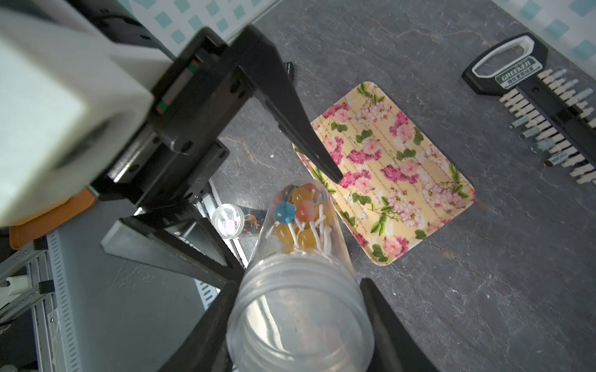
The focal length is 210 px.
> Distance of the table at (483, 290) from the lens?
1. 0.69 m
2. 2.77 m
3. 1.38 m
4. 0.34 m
4. 0.34 m
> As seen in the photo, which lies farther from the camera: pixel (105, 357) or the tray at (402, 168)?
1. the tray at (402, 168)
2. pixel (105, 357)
2. pixel (105, 357)
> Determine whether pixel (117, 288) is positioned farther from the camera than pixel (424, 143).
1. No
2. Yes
2. Yes
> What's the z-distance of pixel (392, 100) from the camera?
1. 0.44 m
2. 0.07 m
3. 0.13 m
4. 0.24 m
1. 0.44 m
